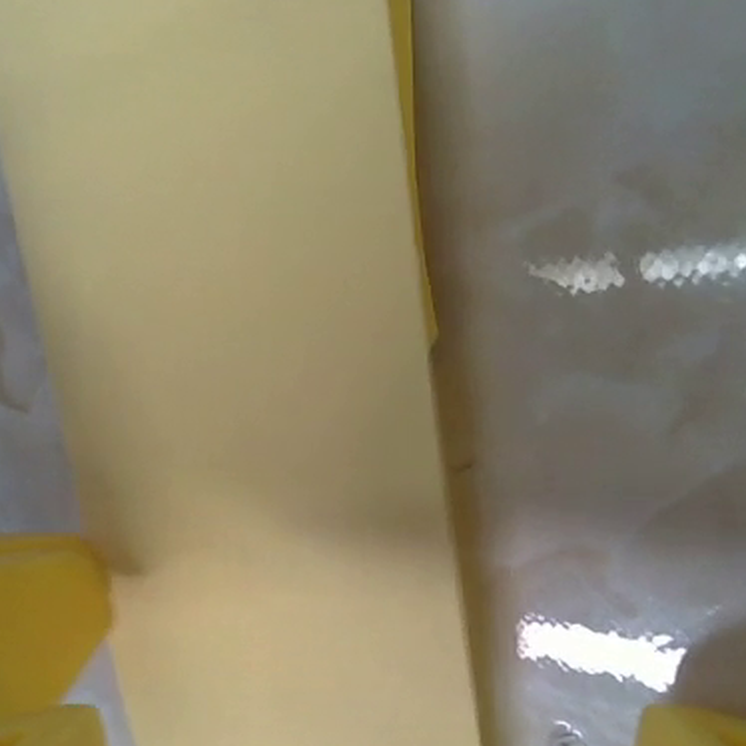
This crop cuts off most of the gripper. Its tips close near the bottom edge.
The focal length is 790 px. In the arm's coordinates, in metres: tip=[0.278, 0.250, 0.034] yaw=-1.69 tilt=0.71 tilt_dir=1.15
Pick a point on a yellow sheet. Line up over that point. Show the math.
Yellow sheet: pixel (200, 128)
Where the gripper would land: (479, 660)
Gap right in the picture ≈ -0.050 m
Gap up in the picture ≈ 0.075 m
Picture right, in the arm's axes = (cos(yaw), sin(yaw)) = (cos(-1.69), sin(-1.69)) = (-0.119, -0.993)
Picture up, in the arm's axes = (-sin(yaw), cos(yaw)) = (0.993, -0.119)
Move = gap right × picture right + gap up × picture up = -0.050 × (-0.119, -0.993) + 0.075 × (0.993, -0.119) = (0.080, 0.041) m
Goal = tip + move = (0.278, 0.250) + (0.080, 0.041) = (0.358, 0.291) m
Distance to move = √(0.080² + 0.041²) = 0.090 m
Lined up to begin with (within 0.02 m)? 0.090 ≥ 0.02, so no
